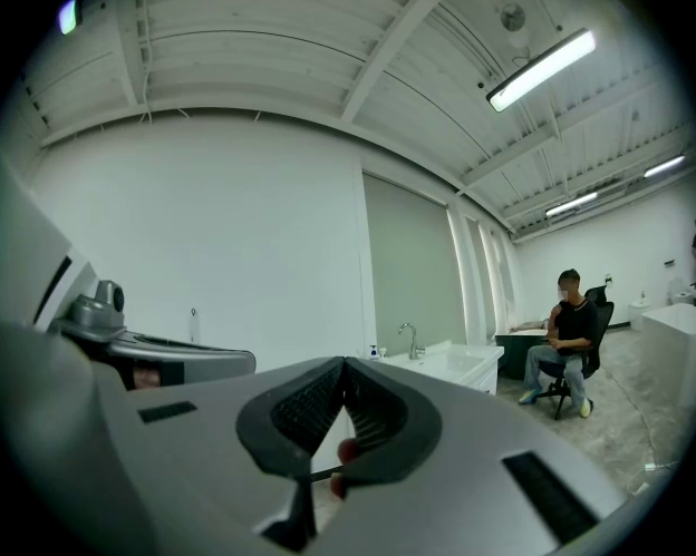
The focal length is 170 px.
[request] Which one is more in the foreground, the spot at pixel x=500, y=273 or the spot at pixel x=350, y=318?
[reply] The spot at pixel x=350, y=318.
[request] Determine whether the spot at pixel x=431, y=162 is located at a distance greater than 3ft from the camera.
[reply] Yep.
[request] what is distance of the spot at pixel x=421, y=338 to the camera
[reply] Roughly 4.7ft.
